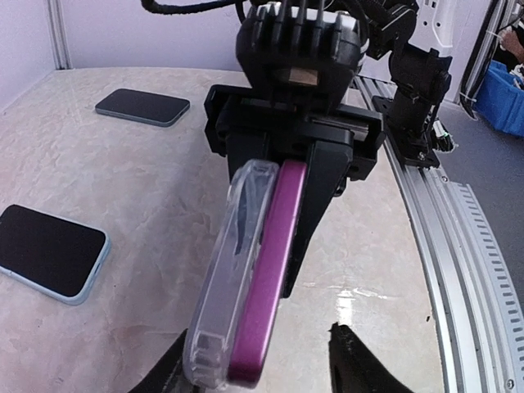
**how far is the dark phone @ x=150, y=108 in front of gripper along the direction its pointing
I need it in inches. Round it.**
About 14 in, forward only.

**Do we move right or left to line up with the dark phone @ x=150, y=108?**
I'd say left.

